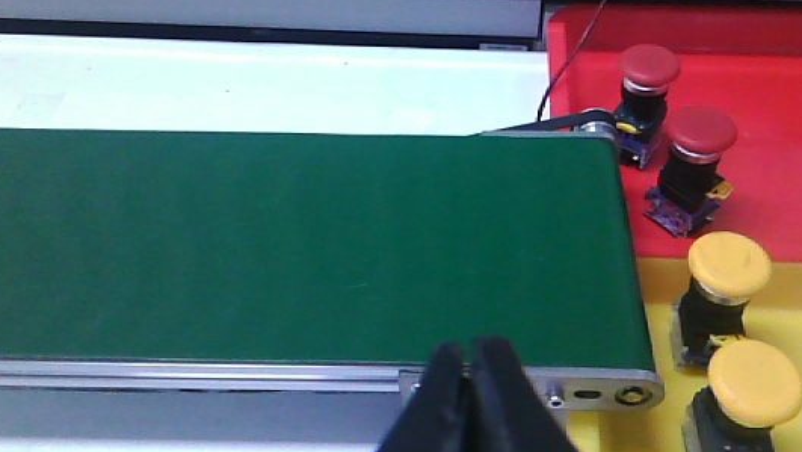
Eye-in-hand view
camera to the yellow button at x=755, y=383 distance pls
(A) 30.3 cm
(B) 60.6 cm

A

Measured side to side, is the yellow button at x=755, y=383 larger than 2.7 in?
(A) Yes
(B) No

B

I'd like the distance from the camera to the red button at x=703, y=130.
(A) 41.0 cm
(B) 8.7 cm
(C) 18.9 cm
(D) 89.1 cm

A

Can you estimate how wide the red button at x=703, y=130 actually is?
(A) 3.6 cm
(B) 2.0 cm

A

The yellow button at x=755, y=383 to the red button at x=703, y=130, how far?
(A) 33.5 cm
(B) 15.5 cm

B

